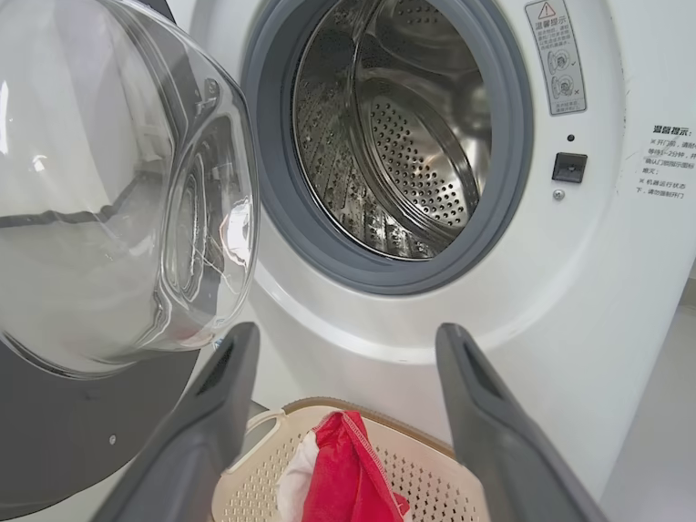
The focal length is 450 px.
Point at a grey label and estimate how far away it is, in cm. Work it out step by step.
Pixel: (549, 21)
Endpoints: (544, 0), (572, 112)
Apparent span = sqrt((572 - 544)^2 + (112 - 0)^2) = 115 px
Real span: about 8.0 cm
Distance from the camera = focal length * real span / apparent span = 450 * 8.0 / 115 = 31.3 cm
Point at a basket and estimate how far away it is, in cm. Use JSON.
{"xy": [436, 484], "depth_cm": 51.2}
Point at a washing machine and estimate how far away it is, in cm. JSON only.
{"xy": [448, 106], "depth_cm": 70.6}
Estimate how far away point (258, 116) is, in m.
0.52
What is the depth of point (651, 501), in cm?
57.7
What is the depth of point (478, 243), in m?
0.41
